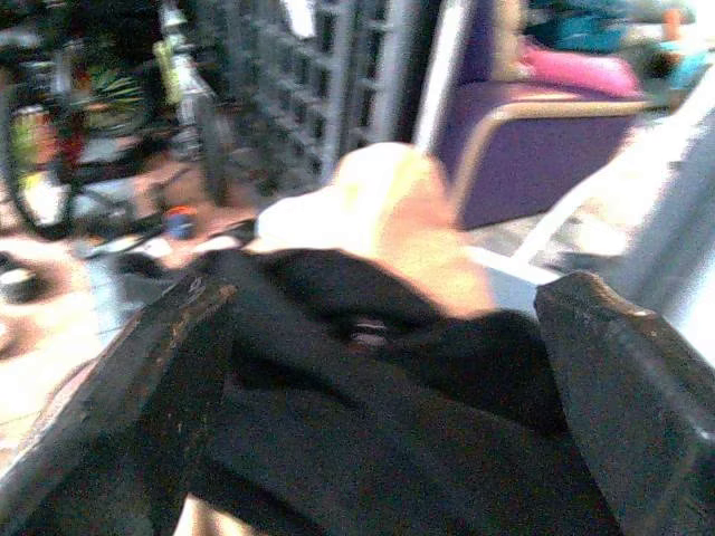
pixel (x=126, y=240) camera range = 119 cm
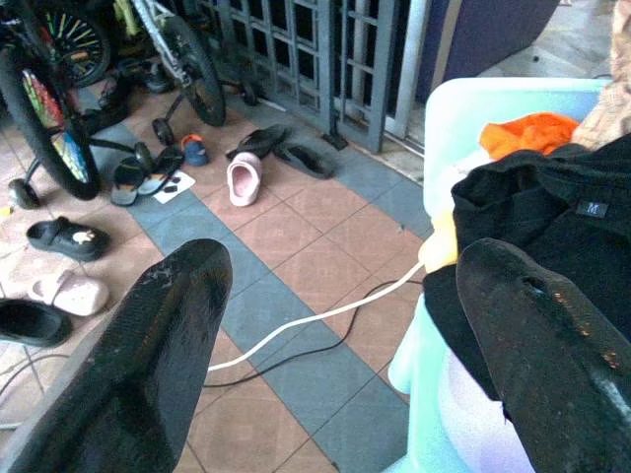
pixel (x=201, y=310) camera range = 8 cm
